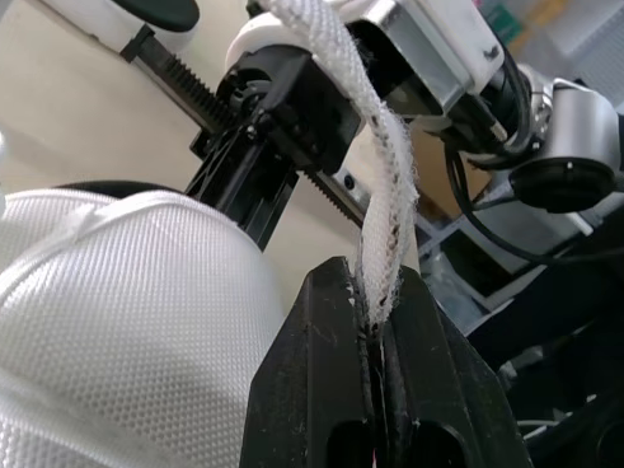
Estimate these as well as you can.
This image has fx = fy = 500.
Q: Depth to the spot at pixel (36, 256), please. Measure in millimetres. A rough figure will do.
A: about 98mm
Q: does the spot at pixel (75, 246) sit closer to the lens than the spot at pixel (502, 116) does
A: yes
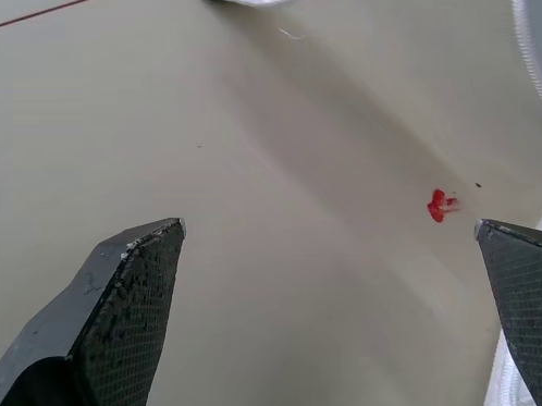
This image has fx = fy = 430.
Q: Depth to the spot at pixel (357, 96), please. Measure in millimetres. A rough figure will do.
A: about 167mm
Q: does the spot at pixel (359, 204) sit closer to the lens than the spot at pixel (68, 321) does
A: no
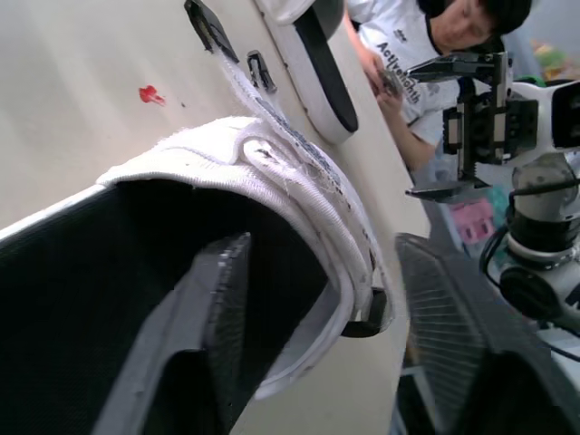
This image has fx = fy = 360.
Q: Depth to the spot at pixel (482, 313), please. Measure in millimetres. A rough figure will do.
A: about 64mm
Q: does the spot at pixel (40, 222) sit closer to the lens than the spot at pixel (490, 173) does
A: yes
